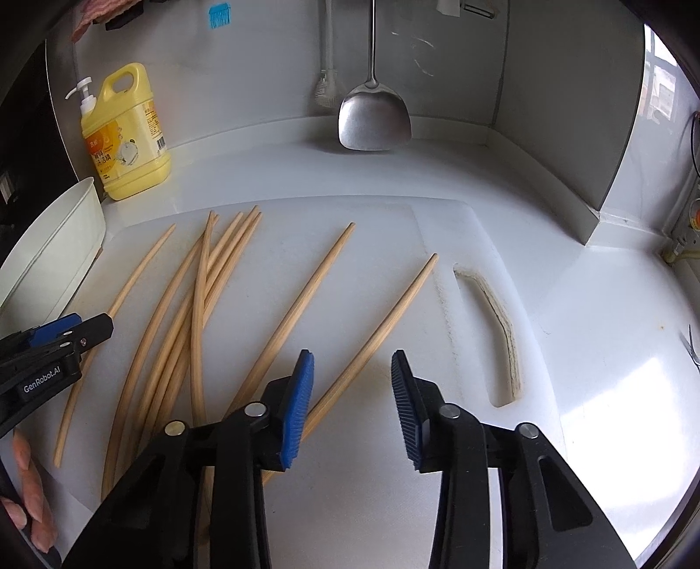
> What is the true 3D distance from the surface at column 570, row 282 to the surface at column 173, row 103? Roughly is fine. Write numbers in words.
fifty-eight centimetres
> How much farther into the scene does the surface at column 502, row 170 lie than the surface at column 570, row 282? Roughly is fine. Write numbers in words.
thirteen centimetres
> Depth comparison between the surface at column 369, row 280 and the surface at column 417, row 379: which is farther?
the surface at column 369, row 280
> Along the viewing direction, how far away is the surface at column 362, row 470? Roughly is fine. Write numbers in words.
ten centimetres
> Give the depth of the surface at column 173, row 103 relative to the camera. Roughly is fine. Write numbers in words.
twenty-eight centimetres
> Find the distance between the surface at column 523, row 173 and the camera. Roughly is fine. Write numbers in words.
thirty centimetres
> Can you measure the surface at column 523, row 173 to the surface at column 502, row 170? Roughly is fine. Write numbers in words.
four centimetres
